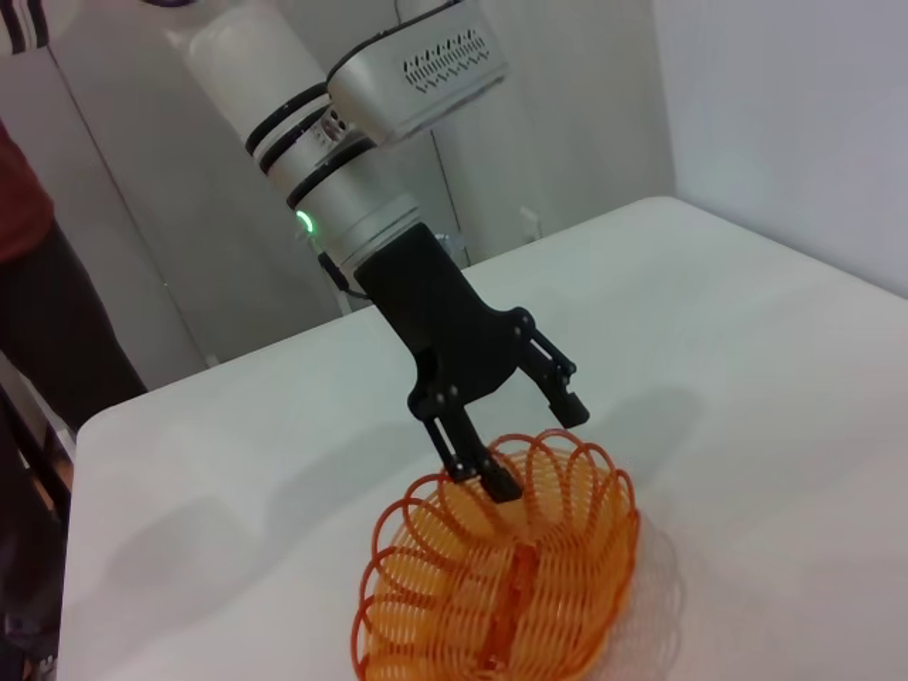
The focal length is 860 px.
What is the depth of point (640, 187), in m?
1.291
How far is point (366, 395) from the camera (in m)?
0.690
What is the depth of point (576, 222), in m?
1.549
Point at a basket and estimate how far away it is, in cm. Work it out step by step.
Position in the image: (500, 582)
Opposite edges: (372, 555), (636, 555)
Apparent span = 636 - 372 = 264 px
Physical span ≈ 13.7 cm
Distance = focal length * physical span / apparent span = 860 * 13.7 / 264 = 44.6 cm
